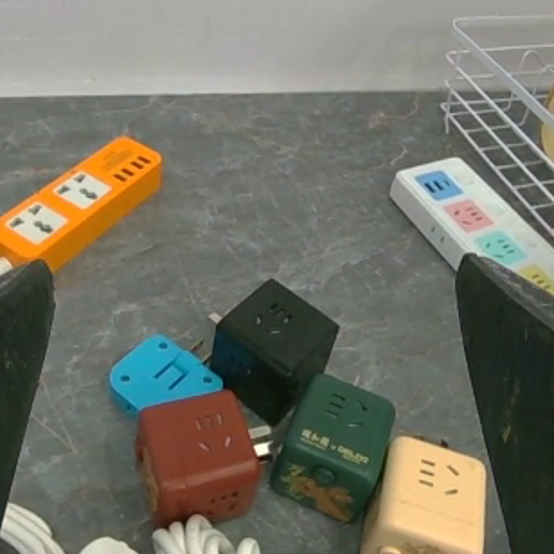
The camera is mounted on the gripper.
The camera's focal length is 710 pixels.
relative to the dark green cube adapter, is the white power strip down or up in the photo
up

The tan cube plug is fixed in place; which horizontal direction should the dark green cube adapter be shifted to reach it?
right

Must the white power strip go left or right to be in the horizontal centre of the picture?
left

